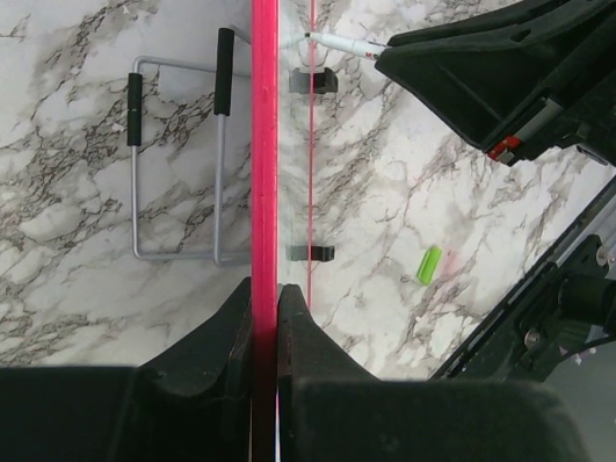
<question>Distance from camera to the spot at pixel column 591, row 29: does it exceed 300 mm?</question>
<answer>No</answer>
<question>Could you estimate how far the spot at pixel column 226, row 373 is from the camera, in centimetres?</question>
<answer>7.5 cm</answer>
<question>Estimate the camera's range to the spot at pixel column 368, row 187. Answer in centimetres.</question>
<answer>45.7 cm</answer>
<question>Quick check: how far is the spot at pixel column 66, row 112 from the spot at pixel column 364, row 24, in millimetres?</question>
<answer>282 mm</answer>
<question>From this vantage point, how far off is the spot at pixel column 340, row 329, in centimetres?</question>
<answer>45.4 cm</answer>
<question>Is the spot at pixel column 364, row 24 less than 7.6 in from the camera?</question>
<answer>No</answer>
